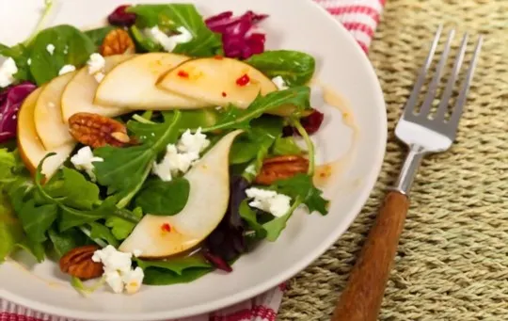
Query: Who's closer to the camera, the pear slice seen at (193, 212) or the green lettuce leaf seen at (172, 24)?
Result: pear slice
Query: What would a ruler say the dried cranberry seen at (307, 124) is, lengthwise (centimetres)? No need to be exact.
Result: 2
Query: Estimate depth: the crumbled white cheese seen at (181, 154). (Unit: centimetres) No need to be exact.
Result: 51
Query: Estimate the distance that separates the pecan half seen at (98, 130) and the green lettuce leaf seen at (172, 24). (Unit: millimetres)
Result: 93
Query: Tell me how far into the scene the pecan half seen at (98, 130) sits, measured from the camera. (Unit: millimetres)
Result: 519
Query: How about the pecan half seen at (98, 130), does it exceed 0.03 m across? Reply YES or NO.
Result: NO
